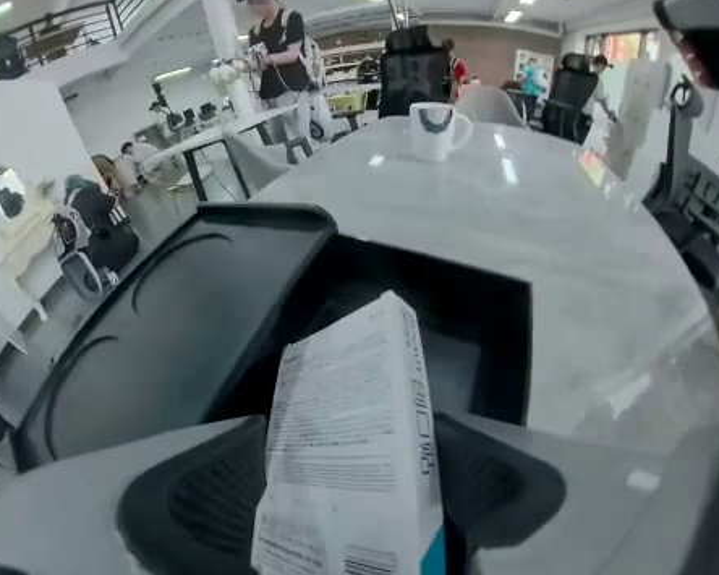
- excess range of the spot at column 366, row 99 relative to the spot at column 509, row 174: 135.5 inches
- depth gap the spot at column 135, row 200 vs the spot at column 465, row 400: 116.0 inches
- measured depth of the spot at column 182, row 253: 6.5 inches
